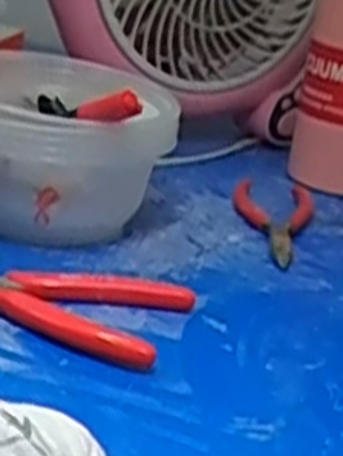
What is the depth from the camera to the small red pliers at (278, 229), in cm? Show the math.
Edges: (244, 179), (286, 270)
Actual size across the view: about 6.3 cm
Size in the image = sqrt((286 - 244)^2 + (270 - 179)^2) = 100 px
Focal length: about 990 px
Depth = focal length * actual size / size in the image = 990 * 6.3 / 100 = 62.4 cm
